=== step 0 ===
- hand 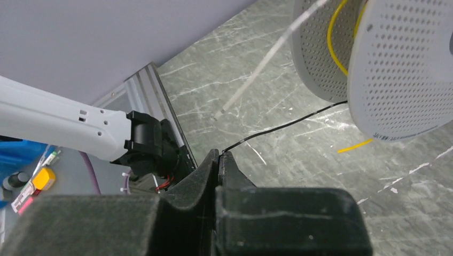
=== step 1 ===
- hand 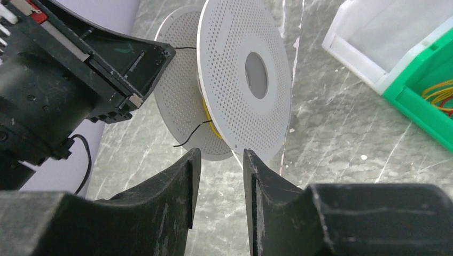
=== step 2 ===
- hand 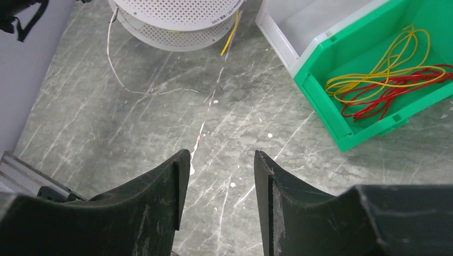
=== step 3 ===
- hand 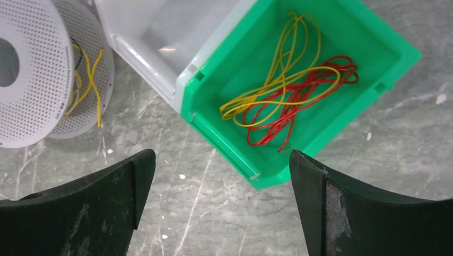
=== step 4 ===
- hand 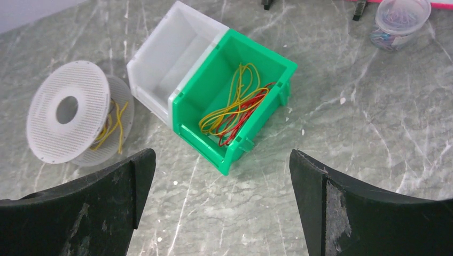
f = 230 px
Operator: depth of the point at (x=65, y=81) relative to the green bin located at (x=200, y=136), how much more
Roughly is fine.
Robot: The point at (x=65, y=81) is farther by 82 millimeters.
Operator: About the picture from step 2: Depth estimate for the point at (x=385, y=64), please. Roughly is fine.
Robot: Roughly 312 millimeters.
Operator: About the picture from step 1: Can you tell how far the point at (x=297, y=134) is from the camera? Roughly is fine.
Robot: Depth: 383 millimeters.
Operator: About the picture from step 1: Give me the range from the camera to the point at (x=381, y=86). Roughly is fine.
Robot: Close to 309 millimeters.
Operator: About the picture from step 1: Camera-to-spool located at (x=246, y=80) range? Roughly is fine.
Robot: That's 244 millimeters.
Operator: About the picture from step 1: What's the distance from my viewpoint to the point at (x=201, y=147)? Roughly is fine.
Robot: Roughly 267 millimeters.
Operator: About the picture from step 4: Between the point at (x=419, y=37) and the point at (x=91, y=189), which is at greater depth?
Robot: The farther one is the point at (x=419, y=37).
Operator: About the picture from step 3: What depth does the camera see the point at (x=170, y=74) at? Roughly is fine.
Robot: Estimated at 261 millimeters.
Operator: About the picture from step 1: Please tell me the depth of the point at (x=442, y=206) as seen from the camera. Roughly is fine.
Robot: The depth is 33 millimeters.
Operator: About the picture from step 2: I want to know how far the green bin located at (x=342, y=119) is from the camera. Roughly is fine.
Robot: The green bin located at (x=342, y=119) sits about 280 millimeters away.
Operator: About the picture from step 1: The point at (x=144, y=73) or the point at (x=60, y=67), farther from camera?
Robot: I think the point at (x=144, y=73).
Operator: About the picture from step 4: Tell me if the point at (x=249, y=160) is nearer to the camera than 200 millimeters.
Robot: Nope.
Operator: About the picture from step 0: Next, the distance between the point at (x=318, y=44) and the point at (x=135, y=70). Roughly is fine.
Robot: Around 552 millimeters, point to point.
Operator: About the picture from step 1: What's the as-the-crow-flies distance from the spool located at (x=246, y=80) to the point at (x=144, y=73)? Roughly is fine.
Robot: Close to 100 millimeters.
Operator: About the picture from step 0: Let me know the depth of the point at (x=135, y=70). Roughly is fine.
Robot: The point at (x=135, y=70) sits about 621 millimeters away.
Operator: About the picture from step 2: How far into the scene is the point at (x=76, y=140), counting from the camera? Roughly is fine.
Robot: Close to 509 millimeters.
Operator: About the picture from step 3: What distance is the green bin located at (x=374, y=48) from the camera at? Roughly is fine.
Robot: I'd say 184 millimeters.
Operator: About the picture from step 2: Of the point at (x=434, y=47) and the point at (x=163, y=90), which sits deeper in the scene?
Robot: Probably the point at (x=163, y=90).
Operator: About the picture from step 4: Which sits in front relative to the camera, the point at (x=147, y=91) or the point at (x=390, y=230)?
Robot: That's the point at (x=390, y=230).
